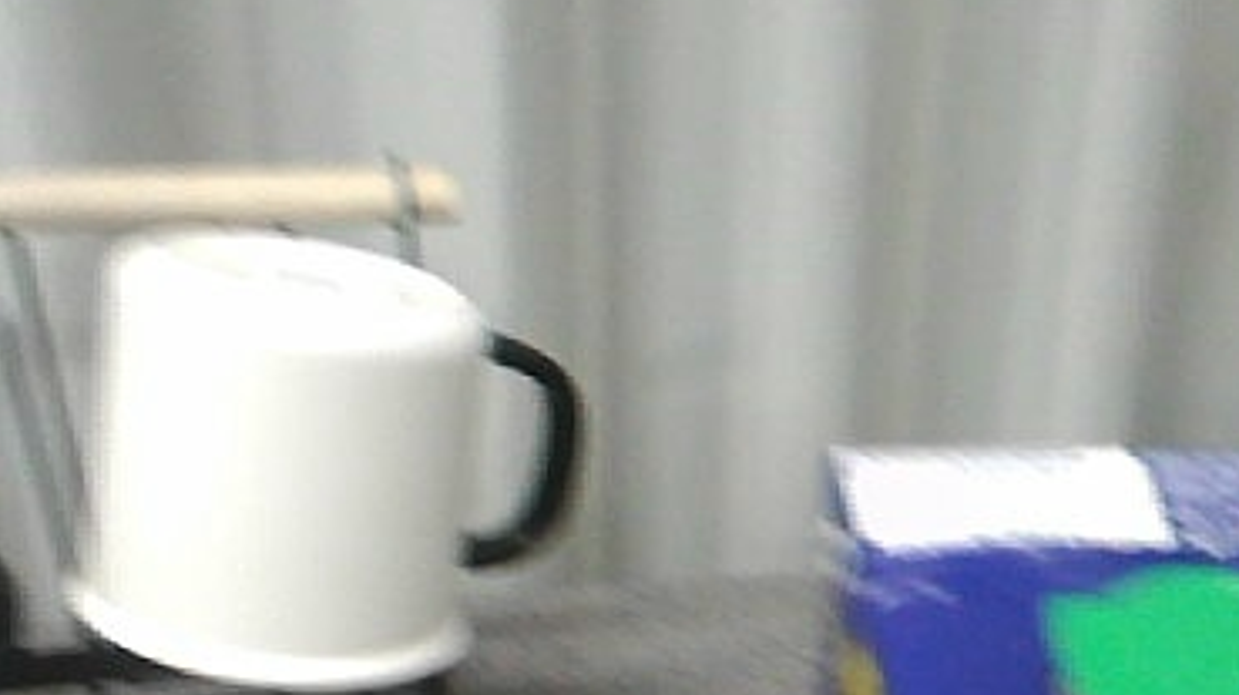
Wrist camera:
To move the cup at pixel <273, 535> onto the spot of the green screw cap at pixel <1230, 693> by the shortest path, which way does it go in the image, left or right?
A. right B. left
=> A.
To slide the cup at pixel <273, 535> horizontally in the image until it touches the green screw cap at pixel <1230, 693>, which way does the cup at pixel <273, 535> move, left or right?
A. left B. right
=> B.
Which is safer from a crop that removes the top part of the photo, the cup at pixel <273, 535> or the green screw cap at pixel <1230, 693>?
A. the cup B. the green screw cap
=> B.
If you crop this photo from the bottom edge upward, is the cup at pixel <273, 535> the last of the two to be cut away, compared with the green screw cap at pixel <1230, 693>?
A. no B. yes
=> B.
